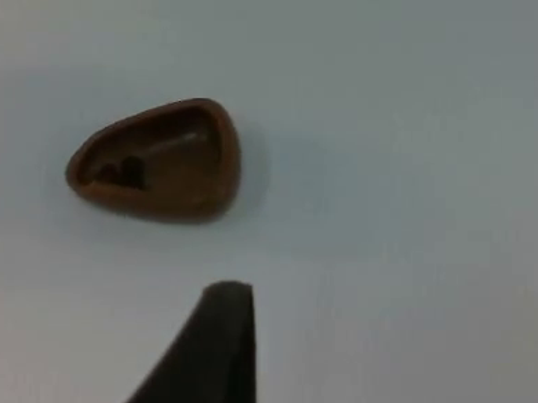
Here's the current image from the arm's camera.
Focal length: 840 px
Side to side, the width of the cup is about 6 cm.
The object referred to as the cup is roughly 9 cm long.
